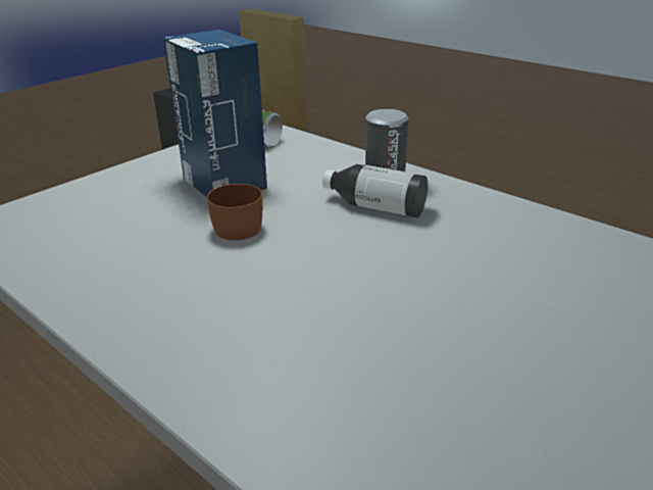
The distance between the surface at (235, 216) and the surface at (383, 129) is 10.5 inches.
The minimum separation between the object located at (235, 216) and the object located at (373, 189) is 4.5 inches.
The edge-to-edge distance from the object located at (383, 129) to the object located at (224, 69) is 6.3 inches.
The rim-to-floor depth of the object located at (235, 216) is 1.9 inches.
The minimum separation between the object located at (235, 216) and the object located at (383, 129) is 7.6 inches.
